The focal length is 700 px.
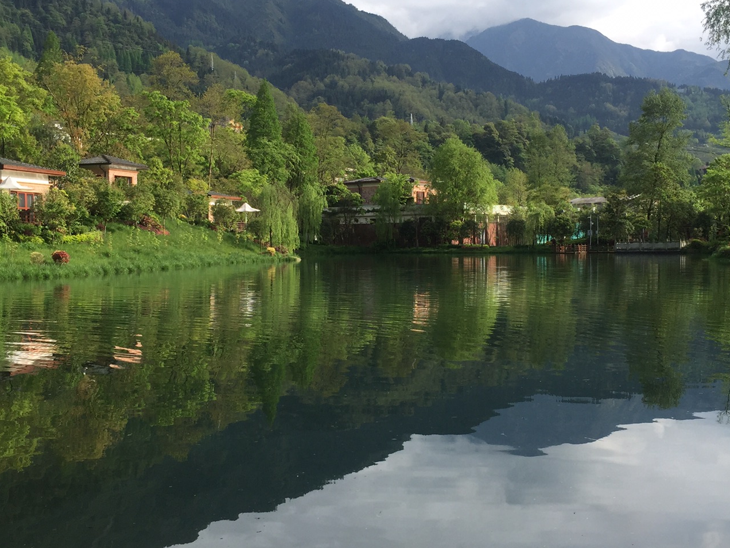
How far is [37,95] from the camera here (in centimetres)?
4583

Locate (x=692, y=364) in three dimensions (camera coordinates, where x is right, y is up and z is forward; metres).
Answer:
(5.74, -1.59, 12.10)

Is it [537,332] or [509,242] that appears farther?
[509,242]

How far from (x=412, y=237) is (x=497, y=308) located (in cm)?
4723

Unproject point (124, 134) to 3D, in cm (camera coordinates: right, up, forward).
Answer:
(-1768, 1024, 5240)

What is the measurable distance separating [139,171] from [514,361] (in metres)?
39.2

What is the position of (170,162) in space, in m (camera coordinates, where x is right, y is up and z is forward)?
(-14.36, 8.21, 52.46)

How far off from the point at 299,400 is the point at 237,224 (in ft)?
140

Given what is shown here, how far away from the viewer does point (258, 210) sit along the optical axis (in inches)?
2059

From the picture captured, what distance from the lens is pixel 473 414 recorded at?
9.19 m

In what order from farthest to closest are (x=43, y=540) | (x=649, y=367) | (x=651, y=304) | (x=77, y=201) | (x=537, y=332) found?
(x=77, y=201) → (x=651, y=304) → (x=537, y=332) → (x=649, y=367) → (x=43, y=540)

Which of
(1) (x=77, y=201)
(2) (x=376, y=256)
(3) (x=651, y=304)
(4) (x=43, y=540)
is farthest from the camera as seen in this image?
(2) (x=376, y=256)

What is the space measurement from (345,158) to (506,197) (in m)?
18.8

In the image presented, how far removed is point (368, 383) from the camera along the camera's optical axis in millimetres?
10886

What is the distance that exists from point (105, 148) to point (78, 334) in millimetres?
40310

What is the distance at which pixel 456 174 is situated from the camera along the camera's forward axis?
64.0 metres

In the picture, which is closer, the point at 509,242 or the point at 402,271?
the point at 402,271

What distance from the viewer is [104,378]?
1095cm

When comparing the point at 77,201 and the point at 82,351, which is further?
the point at 77,201

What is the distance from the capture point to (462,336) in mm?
15179

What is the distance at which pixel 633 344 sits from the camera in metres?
14.0

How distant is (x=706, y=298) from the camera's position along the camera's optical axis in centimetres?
2256

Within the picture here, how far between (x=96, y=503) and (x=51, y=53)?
64825mm
